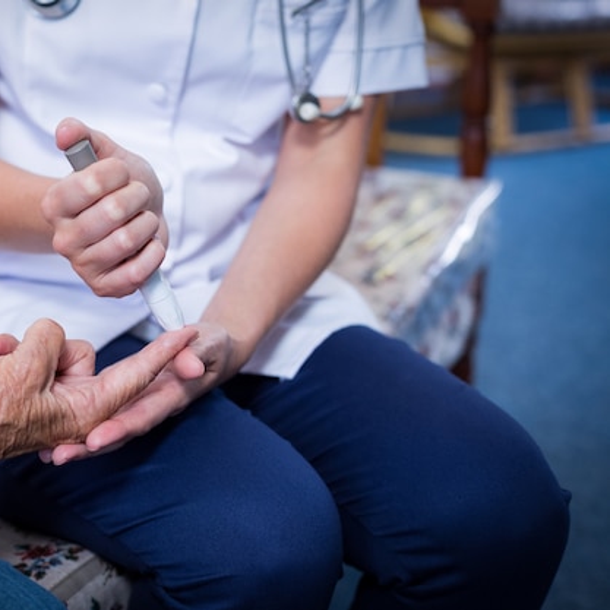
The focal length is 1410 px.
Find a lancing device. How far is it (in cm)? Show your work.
Location: (157, 280)
Edges: (75, 144), (177, 328)
Size in the image = sqrt((177 - 75)^2 + (328 - 144)^2) = 210 px
Physical size: about 12.0 cm
Depth = focal length * physical size / size in the image = 1410 * 12.0 / 210 = 80.6 cm
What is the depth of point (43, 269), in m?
0.919
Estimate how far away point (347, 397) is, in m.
0.899
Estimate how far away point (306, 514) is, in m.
0.816
